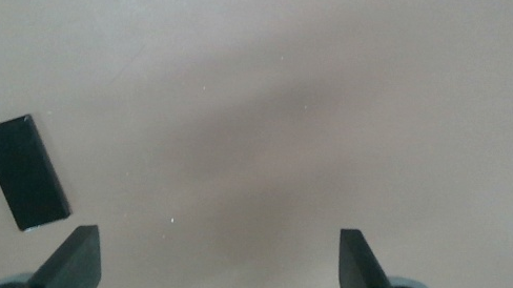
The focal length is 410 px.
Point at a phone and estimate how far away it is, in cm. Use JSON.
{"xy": [23, 170], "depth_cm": 55.9}
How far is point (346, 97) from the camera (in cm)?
60.0
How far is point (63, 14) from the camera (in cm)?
53.4
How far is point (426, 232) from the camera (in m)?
0.658
